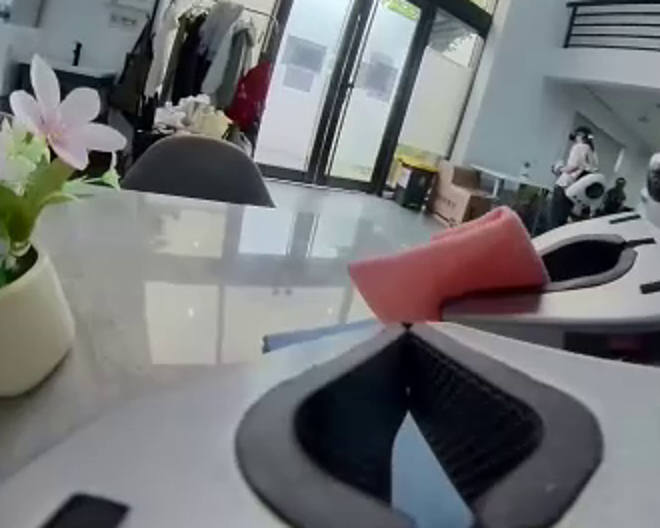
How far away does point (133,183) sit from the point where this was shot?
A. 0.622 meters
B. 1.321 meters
A. 0.622 meters

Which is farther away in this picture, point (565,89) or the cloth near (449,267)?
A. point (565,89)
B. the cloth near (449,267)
A. point (565,89)

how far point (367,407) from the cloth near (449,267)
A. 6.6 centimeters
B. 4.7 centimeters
A. 6.6 centimeters

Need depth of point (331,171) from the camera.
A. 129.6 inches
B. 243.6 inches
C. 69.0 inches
A. 129.6 inches

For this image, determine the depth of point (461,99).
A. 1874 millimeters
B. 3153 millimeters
B. 3153 millimeters

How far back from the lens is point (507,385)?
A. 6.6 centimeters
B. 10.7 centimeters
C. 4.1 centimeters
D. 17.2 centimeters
A. 6.6 centimeters

